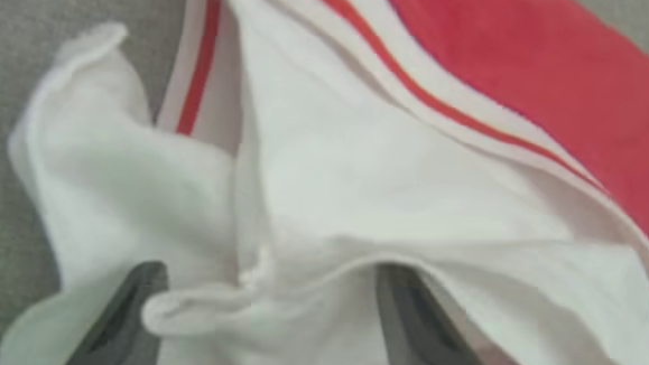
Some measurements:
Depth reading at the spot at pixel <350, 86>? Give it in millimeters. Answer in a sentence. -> In camera coordinates, the spot at pixel <350, 86> has a depth of 126 mm.
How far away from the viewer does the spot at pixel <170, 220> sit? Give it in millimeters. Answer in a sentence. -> The spot at pixel <170, 220> appears at a camera distance of 105 mm.
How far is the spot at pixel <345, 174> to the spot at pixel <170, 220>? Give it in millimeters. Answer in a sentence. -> From the spot at pixel <345, 174> to the spot at pixel <170, 220> it is 38 mm.
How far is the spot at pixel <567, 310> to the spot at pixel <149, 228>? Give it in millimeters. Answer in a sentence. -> The segment joining the spot at pixel <567, 310> and the spot at pixel <149, 228> has a length of 87 mm.
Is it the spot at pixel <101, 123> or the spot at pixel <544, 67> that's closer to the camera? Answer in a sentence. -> Of the spot at pixel <544, 67> and the spot at pixel <101, 123>, the one nearer the lens is the spot at pixel <101, 123>.
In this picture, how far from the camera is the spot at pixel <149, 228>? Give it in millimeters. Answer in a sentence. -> In camera coordinates, the spot at pixel <149, 228> has a depth of 105 mm.
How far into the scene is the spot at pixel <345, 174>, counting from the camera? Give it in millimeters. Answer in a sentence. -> From the lens, the spot at pixel <345, 174> is about 118 mm away.
